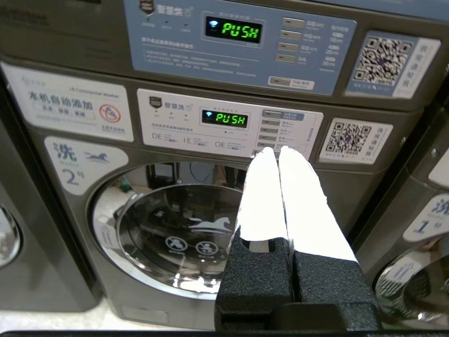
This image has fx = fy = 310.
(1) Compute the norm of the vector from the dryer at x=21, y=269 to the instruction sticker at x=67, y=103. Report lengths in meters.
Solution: 0.690 meters.
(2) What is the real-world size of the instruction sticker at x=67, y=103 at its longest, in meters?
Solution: 0.187 meters.
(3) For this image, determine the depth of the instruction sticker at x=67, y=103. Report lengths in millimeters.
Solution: 475 millimeters.
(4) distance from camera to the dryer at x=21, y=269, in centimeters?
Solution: 88.5 centimeters.
